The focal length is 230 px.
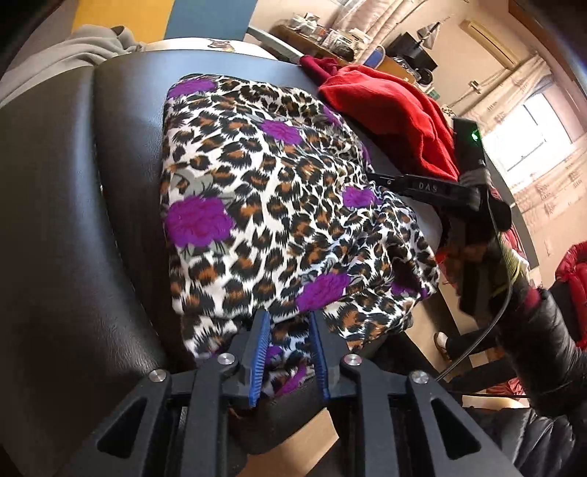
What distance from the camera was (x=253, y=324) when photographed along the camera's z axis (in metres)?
0.099

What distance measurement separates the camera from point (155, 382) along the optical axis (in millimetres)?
62

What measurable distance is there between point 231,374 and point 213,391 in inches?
0.50

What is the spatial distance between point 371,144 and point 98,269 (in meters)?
0.437

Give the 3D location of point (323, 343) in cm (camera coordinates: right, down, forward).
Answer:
(1.5, 3.6, 8.9)

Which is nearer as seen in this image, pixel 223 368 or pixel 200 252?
pixel 223 368

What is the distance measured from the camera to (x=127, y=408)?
0.158 ft

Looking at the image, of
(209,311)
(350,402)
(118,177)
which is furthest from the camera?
(118,177)

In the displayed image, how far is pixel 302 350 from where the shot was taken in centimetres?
11.7

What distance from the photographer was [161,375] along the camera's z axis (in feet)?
0.216

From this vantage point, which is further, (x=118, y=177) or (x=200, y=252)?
(x=118, y=177)

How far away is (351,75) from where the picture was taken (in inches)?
14.57

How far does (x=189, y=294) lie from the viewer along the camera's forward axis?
0.097m

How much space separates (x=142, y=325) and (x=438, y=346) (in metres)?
1.545

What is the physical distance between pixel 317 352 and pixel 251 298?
43 millimetres

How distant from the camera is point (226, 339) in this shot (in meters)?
0.100

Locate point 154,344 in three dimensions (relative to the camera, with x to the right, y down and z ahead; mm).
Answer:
(-75, 50, 105)
